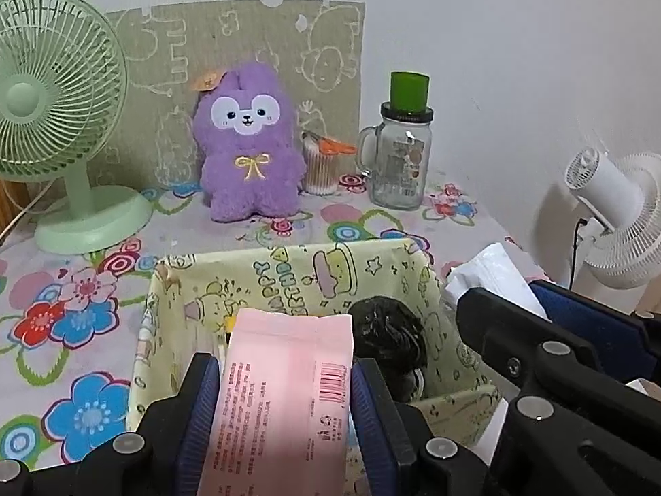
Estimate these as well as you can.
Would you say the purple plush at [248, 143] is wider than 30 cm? nope
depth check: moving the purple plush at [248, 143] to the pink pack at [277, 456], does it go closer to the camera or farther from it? closer
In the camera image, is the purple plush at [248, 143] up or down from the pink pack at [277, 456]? up
